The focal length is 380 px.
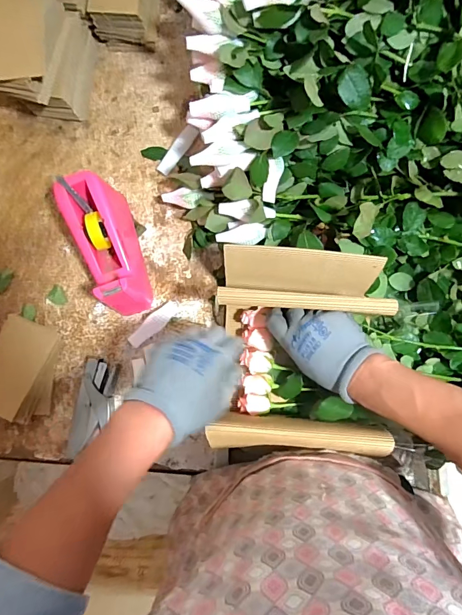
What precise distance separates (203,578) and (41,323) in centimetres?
47.4

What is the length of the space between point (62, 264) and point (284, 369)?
398mm

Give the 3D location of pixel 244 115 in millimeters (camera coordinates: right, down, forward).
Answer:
(19, -255, 501)

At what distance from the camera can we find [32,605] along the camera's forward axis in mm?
294

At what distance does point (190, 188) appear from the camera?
57.9cm

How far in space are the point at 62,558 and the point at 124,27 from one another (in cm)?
71.5

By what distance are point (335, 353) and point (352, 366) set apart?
0.023 metres

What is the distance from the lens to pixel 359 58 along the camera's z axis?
0.459m

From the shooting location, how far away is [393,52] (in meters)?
0.481

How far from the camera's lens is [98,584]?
106.4 cm

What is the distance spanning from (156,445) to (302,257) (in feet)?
0.996

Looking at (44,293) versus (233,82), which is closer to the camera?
(233,82)

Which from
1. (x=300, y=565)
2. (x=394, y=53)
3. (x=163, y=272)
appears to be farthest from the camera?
(x=163, y=272)

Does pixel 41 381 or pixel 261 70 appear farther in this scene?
pixel 41 381

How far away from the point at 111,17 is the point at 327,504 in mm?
731

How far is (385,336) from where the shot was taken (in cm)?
51.1

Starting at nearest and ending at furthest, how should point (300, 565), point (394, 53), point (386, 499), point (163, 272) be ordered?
point (300, 565) < point (386, 499) < point (394, 53) < point (163, 272)

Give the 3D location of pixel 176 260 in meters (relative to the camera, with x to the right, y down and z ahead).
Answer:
(-0.088, -0.078, 0.629)

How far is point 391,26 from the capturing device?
1.525ft

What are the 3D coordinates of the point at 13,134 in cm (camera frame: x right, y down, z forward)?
(-36.9, -29.6, 66.1)

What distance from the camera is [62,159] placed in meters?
0.652

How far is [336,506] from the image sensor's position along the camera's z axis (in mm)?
323

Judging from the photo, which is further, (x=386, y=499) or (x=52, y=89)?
(x=52, y=89)
